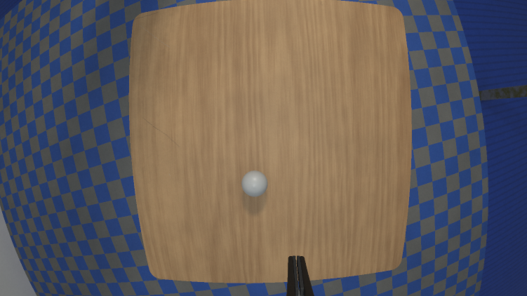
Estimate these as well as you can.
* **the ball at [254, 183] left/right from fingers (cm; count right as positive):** -3
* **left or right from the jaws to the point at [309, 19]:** right
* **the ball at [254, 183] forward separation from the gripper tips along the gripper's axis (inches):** 4
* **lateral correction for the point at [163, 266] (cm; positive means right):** -15
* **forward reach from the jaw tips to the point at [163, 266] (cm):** 11
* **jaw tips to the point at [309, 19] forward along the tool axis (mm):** 126
